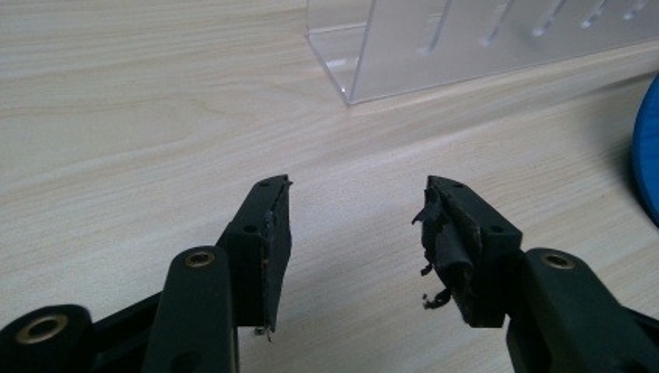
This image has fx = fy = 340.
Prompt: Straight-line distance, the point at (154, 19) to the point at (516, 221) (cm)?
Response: I get 22.2 cm.

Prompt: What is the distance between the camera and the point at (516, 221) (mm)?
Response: Close to 151 mm.

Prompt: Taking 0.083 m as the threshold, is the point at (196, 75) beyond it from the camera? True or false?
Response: true

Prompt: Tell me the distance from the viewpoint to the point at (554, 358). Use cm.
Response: Estimated at 5.5 cm.

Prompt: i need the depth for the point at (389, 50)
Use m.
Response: It's roughly 0.153 m from the lens.

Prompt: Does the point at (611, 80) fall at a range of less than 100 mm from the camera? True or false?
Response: false

